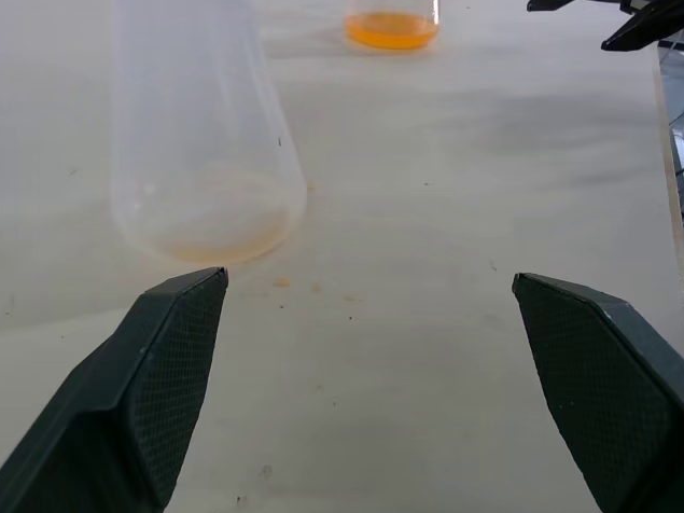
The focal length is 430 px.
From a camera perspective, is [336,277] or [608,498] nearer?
[608,498]

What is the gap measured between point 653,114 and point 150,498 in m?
0.413

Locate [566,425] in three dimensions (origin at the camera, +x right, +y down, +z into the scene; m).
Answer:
(0.043, 0.032, 0.080)

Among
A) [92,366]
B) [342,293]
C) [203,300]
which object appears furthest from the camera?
[342,293]

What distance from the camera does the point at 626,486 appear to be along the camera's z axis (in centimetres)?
6.4

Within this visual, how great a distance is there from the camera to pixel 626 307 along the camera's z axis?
0.073 metres

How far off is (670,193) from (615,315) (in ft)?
0.812

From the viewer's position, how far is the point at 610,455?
6.7 centimetres

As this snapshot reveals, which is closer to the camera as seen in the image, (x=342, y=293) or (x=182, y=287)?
(x=182, y=287)

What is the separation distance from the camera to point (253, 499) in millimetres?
104

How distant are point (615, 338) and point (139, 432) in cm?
7.4

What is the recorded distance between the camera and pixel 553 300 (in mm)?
86

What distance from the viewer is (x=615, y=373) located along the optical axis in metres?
0.067

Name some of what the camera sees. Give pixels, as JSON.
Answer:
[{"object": "bottle", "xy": [196, 139]}, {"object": "orange liquid", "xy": [390, 27]}]

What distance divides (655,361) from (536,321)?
0.103 feet

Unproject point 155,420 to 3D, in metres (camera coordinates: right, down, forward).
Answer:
(-0.028, 0.025, 0.064)

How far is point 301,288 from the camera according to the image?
0.182 meters

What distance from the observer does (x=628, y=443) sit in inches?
2.51
